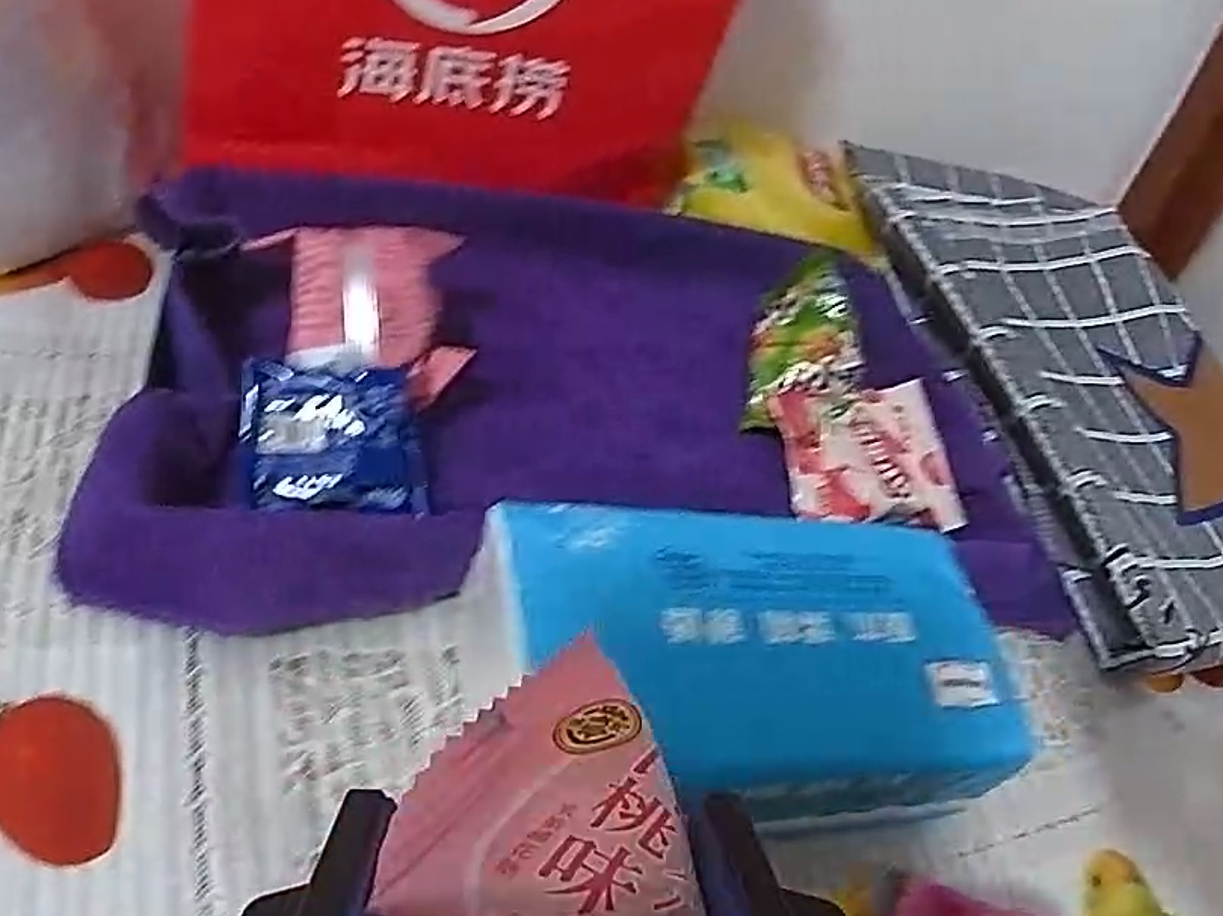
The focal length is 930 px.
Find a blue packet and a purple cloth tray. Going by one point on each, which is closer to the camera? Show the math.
Blue packet: at (317, 436), depth ~ 29.0 cm
Purple cloth tray: at (603, 326), depth ~ 40.0 cm
Depths: 29.0 < 40.0
Answer: blue packet
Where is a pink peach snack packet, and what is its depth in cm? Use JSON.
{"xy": [536, 838], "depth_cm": 10.4}
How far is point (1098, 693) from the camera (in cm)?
34.6
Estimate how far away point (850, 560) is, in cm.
26.5
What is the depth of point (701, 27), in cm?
34.4
